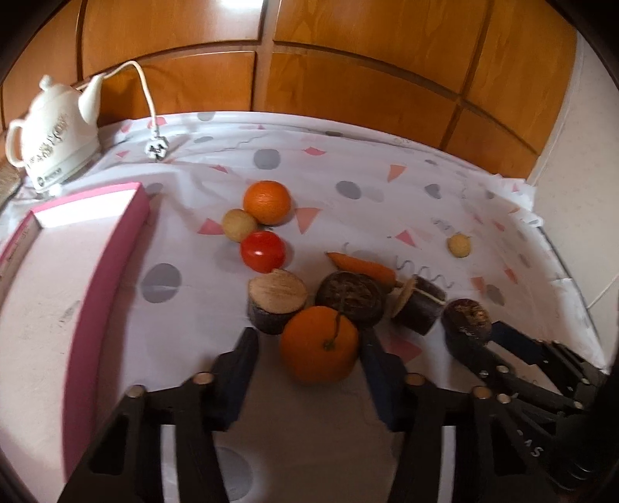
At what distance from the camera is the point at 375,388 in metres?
0.082

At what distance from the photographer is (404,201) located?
0.269 metres

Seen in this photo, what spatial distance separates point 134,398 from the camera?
5.7 centimetres

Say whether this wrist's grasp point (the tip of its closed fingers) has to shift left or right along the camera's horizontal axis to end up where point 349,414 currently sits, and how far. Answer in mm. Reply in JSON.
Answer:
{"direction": "right", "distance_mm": 23}

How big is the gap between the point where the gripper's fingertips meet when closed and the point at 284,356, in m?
0.026

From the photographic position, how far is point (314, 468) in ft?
0.285

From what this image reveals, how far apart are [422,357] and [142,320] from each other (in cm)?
18.2

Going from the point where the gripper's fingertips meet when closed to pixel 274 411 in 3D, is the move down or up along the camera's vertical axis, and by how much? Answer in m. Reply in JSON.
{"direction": "down", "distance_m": 0.037}

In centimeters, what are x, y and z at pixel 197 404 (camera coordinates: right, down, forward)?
(-3.4, 4.3, 6.1)

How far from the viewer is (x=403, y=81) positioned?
0.300 m

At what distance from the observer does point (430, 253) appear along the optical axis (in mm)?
216

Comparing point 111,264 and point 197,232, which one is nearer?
point 111,264

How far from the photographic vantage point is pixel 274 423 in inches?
3.94

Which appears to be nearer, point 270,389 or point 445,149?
point 270,389

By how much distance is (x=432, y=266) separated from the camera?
0.203m

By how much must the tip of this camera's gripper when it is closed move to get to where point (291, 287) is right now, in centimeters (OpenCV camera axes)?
(-0.8, -2.5, 0.0)

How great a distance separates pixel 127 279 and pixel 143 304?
0.089ft

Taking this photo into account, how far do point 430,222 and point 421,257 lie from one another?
0.247 ft

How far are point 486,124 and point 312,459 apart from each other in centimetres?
64.0

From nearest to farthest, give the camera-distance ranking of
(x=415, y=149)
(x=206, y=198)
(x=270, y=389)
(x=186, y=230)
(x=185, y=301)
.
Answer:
1. (x=270, y=389)
2. (x=185, y=301)
3. (x=186, y=230)
4. (x=206, y=198)
5. (x=415, y=149)

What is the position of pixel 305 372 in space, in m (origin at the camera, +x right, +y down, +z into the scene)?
(-0.001, 0.048, 0.103)

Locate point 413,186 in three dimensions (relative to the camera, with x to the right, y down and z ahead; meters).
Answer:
(0.146, -0.114, 0.289)

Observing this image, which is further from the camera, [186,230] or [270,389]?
[186,230]

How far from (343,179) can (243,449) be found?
275 millimetres

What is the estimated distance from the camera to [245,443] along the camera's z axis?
9.0 centimetres

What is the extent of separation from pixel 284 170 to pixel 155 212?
14.7cm

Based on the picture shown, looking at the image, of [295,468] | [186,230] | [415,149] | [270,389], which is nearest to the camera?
[295,468]
